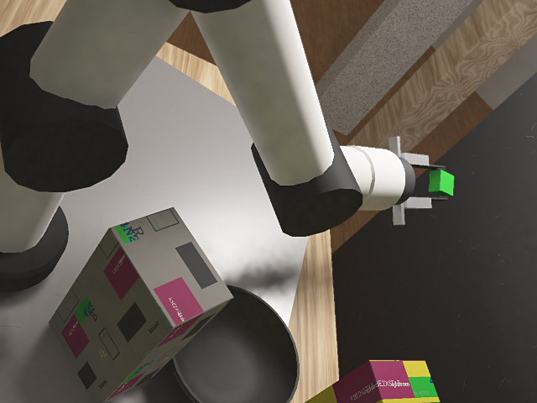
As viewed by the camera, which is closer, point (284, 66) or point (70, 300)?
point (284, 66)

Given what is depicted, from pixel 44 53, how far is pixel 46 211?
16.4 centimetres

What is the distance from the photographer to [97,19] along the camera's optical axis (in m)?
0.408

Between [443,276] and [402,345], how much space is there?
0.137 meters

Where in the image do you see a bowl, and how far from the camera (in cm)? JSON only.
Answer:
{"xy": [240, 356], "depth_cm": 69.1}

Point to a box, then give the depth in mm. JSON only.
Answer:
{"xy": [137, 303], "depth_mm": 493}

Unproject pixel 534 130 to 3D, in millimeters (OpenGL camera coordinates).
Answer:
(405, 108, -961)

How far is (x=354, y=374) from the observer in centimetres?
54.9

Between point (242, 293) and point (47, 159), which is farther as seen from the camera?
point (242, 293)

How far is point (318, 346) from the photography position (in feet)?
2.513

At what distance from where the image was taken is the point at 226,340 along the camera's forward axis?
2.275ft

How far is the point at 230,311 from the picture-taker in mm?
704

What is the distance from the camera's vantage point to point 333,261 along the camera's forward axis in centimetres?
135.6

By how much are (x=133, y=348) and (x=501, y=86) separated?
3.681 m

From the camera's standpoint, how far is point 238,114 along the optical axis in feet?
3.099

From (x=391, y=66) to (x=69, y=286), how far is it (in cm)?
212.1

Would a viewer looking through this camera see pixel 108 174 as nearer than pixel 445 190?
Yes

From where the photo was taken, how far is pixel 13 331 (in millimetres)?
581

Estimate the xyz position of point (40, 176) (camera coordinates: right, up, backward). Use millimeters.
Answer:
(-174, 19, -481)
